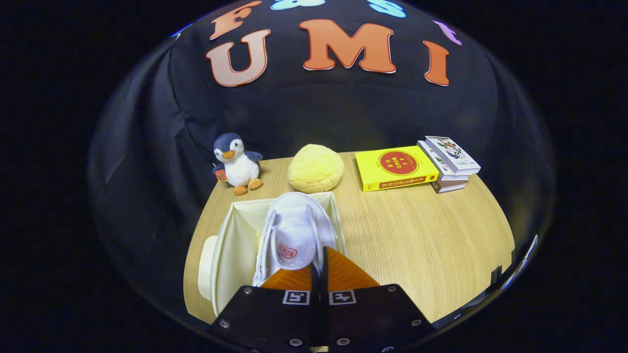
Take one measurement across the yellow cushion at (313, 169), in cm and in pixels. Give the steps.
Physical span: about 15.6 cm
Endpoints: (292, 158), (338, 183)
Span in the image = sqrt((338 - 292)^2 + (183 - 158)^2) = 52 px
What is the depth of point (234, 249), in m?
0.25
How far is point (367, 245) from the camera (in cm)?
34.1
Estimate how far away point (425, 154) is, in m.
0.52
